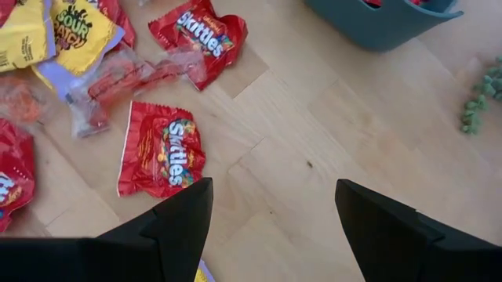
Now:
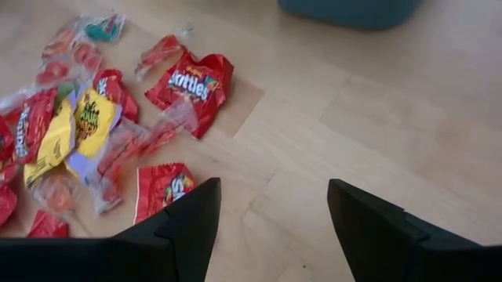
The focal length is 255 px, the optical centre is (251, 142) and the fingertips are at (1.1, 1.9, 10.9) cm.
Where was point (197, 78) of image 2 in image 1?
[213, 32]
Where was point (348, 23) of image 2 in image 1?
[349, 35]
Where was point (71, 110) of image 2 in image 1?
[43, 5]
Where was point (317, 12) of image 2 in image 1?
[331, 16]
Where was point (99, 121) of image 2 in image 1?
[90, 35]
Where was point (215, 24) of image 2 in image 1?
out of view
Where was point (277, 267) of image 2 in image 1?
[251, 210]
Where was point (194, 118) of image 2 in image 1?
[201, 70]
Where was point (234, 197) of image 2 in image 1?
[225, 151]
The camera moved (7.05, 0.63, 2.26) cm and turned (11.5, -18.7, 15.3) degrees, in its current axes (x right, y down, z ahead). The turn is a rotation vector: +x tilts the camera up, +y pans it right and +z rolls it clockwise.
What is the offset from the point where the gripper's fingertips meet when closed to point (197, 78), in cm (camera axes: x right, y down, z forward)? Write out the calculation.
Match in image 1: (213, 32)
Lens distortion: small
Corrected for the turn = (213, 32) rotated by (-11.5, 18.7, -15.3) degrees = (277, 91)
Shift in x = 277 - 197 = 80 px
Pixels from centre = 277 - 251 = 26 px
Depth = (focal length * move right - pixels from centre * move ahead) / shift = (255 * 7.05 - 26 * 2.26) / 80 = (1797.75 - 58.76) / 80 = 1738.99 / 80 = 21.7 cm
Right of the camera = (x - centre x) * depth / focal length = (197 - 251) * 21.7 / 255 = -4.6 cm
Down from the camera = (y - centre y) * depth / focal length = (78 - 142) * 21.7 / 255 = -5.4 cm
Offset = (right, down, depth) - fingertips = (-4.6, -5.4, 21.7) - (1.1, 1.9, 10.9) = (-5.7, -7.3, 10.8) cm
If I closed now, would that point be between the fingertips? no
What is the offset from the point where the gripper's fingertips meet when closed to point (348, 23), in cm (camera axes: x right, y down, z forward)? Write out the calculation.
Match in image 1: (349, 35)
Lens distortion: small
Corrected for the turn = (349, 35) rotated by (-11.5, 18.7, -15.3) degrees = (417, 43)
Shift in x = 417 - 348 = 69 px
Pixels from centre = 417 - 251 = 166 px
Depth = (focal length * move right - pixels from centre * move ahead) / shift = (255 * 7.05 - 166 * 2.26) / 69 = (1797.75 - 375.16) / 69 = 1422.59 / 69 = 20.6 cm
Right of the camera ~ 8.0 cm
Down from the camera ~ -9.8 cm
Offset = (right, down, depth) - fingertips = (8.0, -9.8, 20.6) - (1.1, 1.9, 10.9) = (6.9, -11.7, 9.7) cm
If I closed now, would that point be between the fingertips? no
